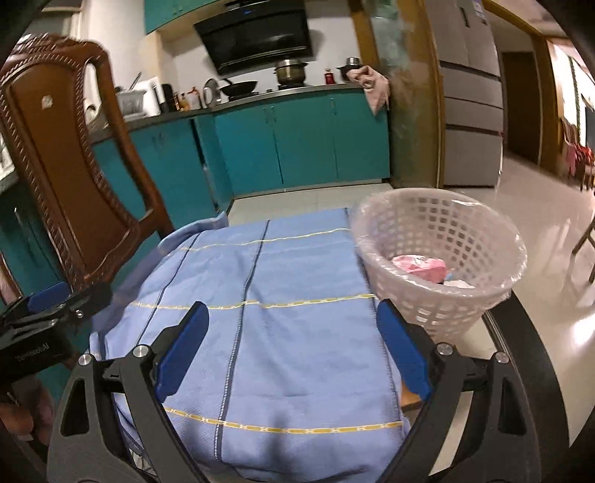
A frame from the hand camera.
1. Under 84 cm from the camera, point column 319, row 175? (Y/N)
N
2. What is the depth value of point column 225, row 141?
156.7 cm
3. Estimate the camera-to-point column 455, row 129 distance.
120.8 cm
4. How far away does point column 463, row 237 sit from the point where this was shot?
35.6 cm
